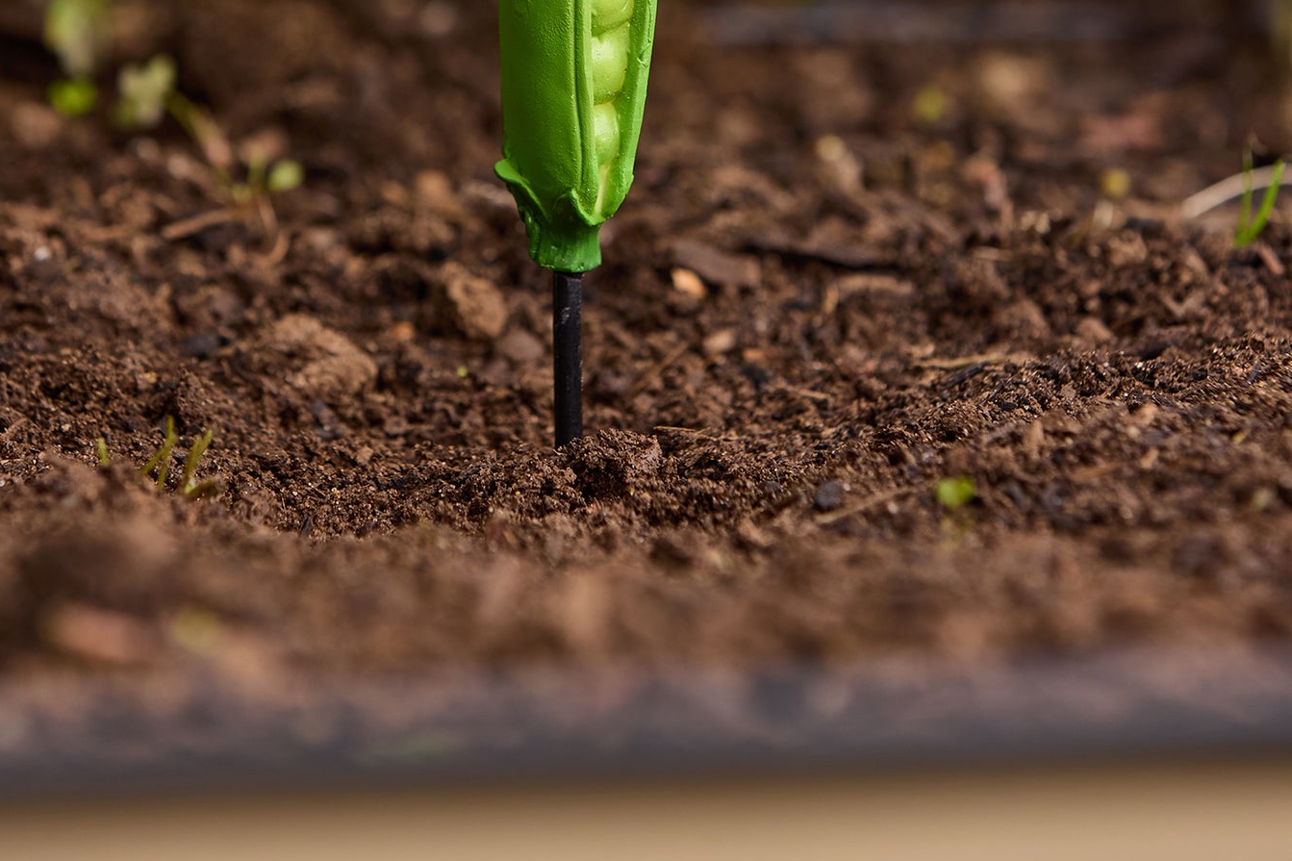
What's the z-distance of the dried twig on soil near (1230, 190) from the camera? In centimeters, please. 39.9
